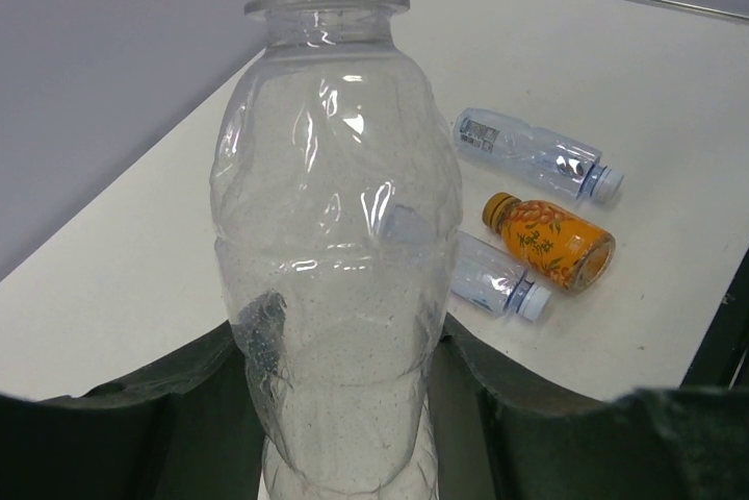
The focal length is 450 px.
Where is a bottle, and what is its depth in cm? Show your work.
Pixel: (531, 151)
Edges: (455, 122), (618, 187)
Size in the image = √((618 - 455)² + (187 - 122)²) = 175 px
True size ≈ 18.4 cm
Distance from the camera = focal length × true size / size in the image = 450 × 18.4 / 175 = 47.3 cm
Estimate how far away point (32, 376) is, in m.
0.500
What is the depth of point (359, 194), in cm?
8.2
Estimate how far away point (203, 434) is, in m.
0.075
